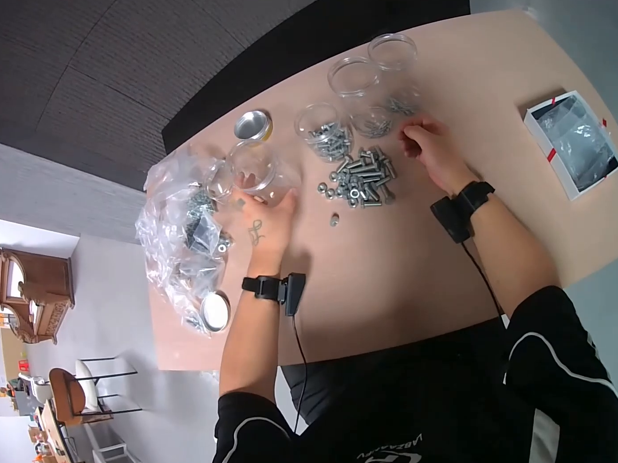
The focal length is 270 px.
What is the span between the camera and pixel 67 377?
1.226 m

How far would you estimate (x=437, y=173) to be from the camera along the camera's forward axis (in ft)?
1.237

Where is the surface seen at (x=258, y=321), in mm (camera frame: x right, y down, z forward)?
(-76, 137, 395)

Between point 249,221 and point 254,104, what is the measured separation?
14.98 inches

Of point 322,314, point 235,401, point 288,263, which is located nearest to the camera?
point 235,401

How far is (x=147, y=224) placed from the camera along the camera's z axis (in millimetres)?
661

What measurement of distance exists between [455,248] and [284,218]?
0.288 meters

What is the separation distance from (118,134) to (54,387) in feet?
6.413

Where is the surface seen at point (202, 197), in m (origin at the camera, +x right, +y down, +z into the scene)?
(-0.257, -0.085, 0.625)

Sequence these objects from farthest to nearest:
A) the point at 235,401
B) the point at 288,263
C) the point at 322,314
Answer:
the point at 288,263 → the point at 322,314 → the point at 235,401

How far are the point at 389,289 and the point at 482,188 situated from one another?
0.218 meters

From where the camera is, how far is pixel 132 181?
1447mm

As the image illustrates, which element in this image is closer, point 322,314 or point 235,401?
point 235,401

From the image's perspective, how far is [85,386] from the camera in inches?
56.50

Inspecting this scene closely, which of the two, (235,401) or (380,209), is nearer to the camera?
(235,401)

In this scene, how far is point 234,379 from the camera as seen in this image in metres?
0.358

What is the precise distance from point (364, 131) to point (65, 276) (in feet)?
14.758

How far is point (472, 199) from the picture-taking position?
34.1 cm

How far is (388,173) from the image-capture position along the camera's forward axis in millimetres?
466

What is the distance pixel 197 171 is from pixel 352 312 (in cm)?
53.2

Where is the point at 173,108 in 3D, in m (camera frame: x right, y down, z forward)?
(-0.762, -0.726, 1.326)

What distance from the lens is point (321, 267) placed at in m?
0.483
